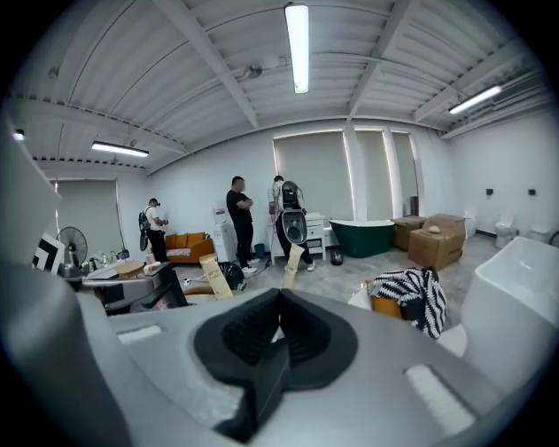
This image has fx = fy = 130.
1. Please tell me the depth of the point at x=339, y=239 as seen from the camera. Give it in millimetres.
The depth is 2354 millimetres.
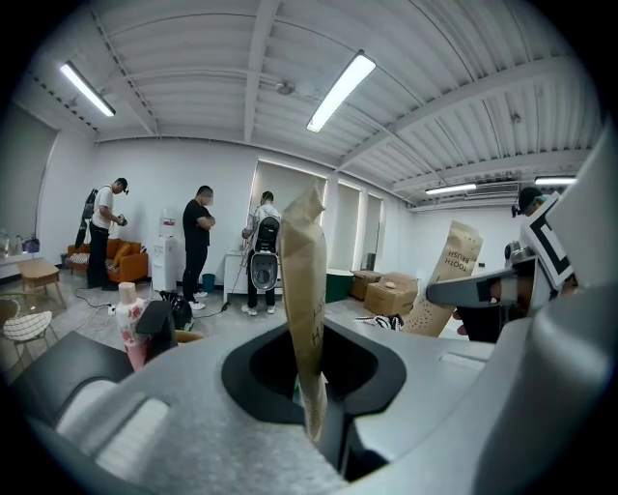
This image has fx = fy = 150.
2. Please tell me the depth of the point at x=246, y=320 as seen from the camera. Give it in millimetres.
The depth is 1657 millimetres.
